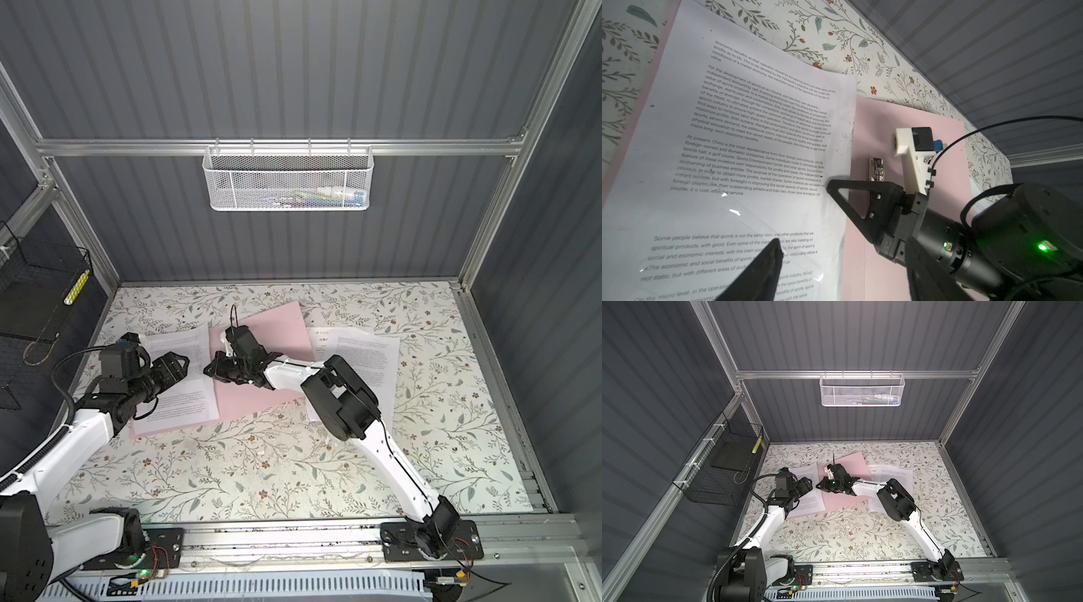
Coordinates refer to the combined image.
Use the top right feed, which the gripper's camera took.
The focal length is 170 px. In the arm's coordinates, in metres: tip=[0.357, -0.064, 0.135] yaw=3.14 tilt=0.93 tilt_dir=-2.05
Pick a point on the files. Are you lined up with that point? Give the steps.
Files: pixel (758, 130)
Where the gripper would land if lowered straight down: (785, 229)
Error right in the picture ≈ -0.043 m
Error up in the picture ≈ 0.103 m
Picture right, in the arm's axes = (cos(yaw), sin(yaw)) = (cos(3.14), sin(3.14)) = (-1.000, 0.002)
Picture up, in the arm's axes = (-sin(yaw), cos(yaw)) = (-0.002, -1.000)
Move = error right × picture right + error up × picture up = -0.043 × (-1.000, 0.002) + 0.103 × (-0.002, -1.000) = (0.043, -0.103) m
Goal = tip + move = (0.357, -0.064) + (0.043, -0.103) = (0.400, -0.167) m
Length of the move = √(0.043² + (-0.103)²) = 0.112 m
Lined up (within 0.02 m)? 0.112 ≥ 0.02, so no
